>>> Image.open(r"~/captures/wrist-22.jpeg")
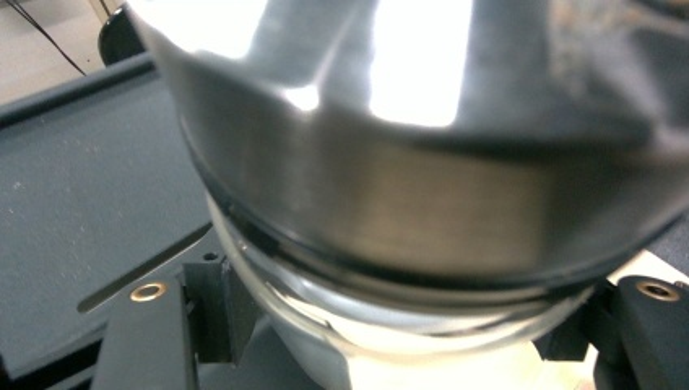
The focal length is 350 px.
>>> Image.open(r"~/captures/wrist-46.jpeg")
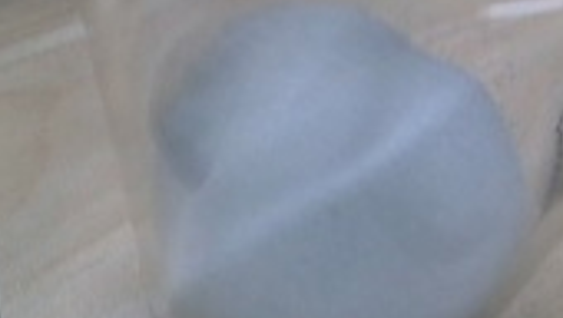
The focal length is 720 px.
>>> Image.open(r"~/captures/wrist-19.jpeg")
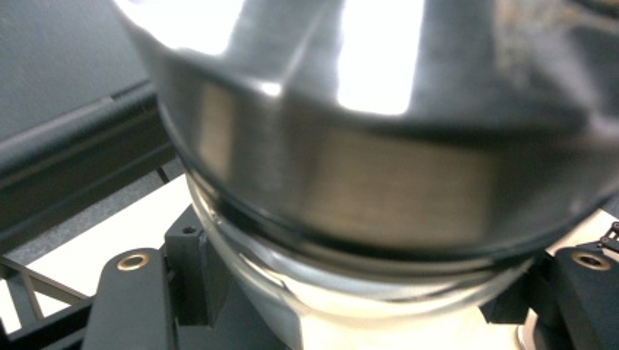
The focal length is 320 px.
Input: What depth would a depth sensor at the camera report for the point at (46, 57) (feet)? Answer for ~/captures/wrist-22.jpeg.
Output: About 4.2 ft
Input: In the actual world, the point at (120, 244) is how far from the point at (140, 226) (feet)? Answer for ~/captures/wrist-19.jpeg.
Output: About 0.1 ft
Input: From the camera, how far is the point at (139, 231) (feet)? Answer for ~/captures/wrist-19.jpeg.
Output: About 1.3 ft
